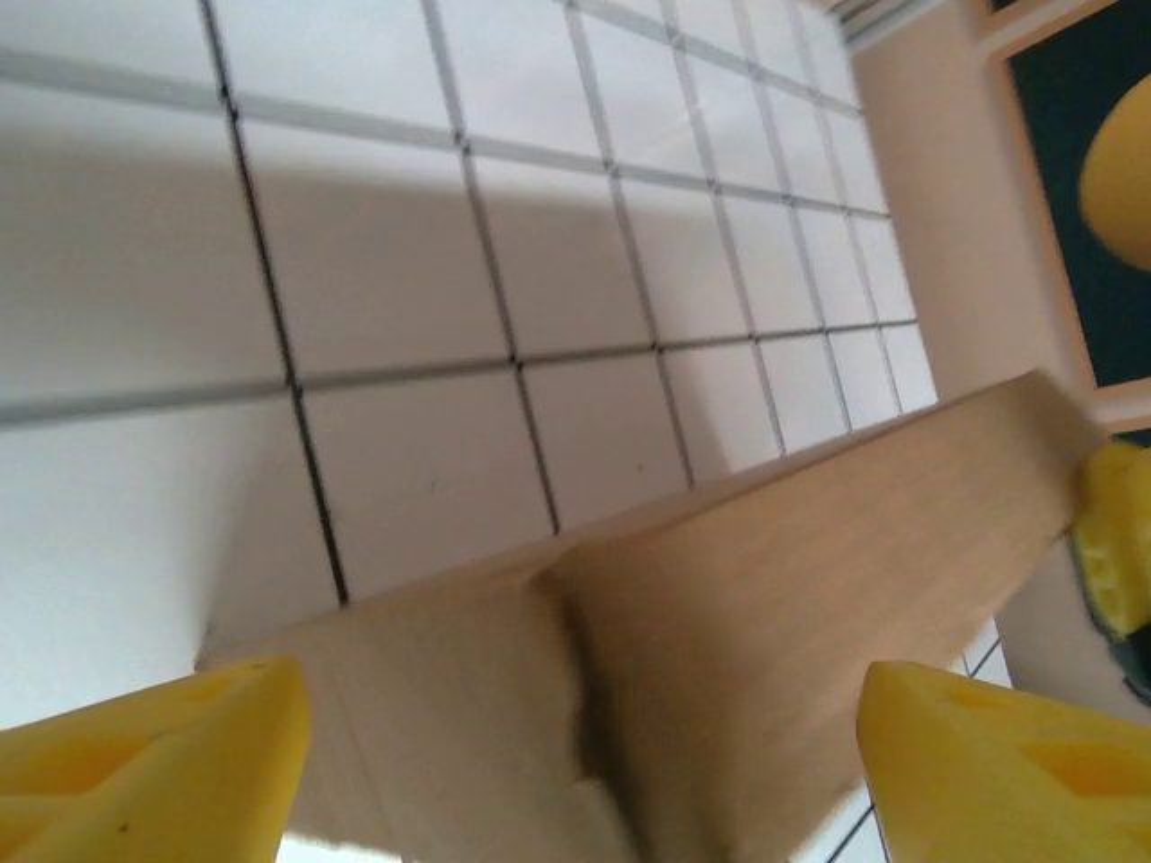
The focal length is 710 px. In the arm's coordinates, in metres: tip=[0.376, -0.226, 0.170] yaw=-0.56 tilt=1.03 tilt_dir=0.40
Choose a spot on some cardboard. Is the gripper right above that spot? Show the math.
Cardboard: at (624, 691)
Where the gripper would land: (582, 694)
Gap right in the image ~ 0.000 m
Gap up in the image ~ 0.000 m
Image right, in the arm's axes = (cos(yaw), sin(yaw)) = (cos(-0.56), sin(-0.56)) = (0.847, -0.531)
Image up, in the arm's axes = (-sin(yaw), cos(yaw)) = (0.531, 0.847)
Move = gap right * image right + gap up * image up = 0.000 * (0.847, -0.531) + 0.000 * (0.531, 0.847) = (0.000, 0.000) m
New position = tip + move = (0.376, -0.226) + (0.000, 0.000) = (0.376, -0.226) m
Length of the move = sqrt(0.000**2 + 0.000**2) = 0.000 m
Lined up (within 0.02 m)? 0.000 < 0.02, so yes
